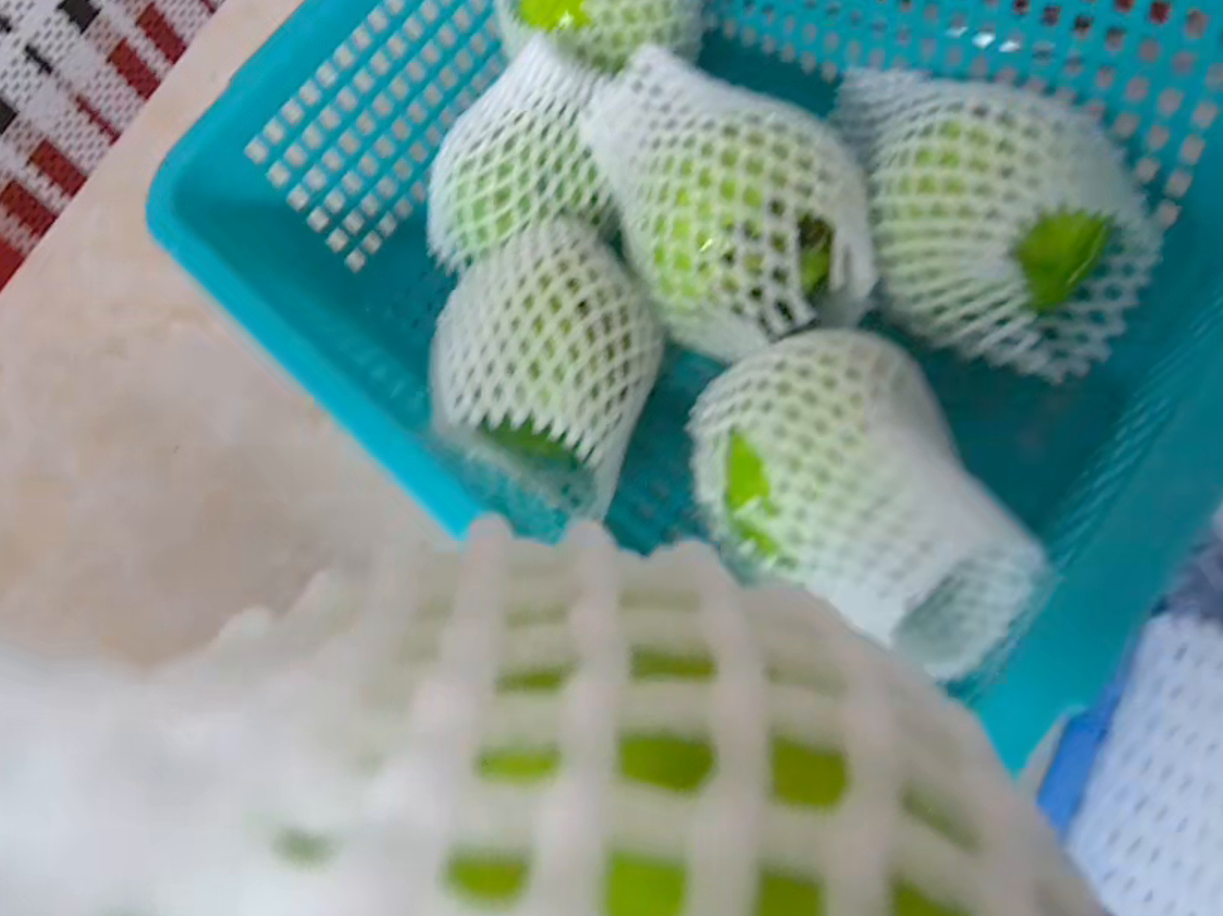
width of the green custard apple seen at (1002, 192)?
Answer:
approx. 9.1 cm
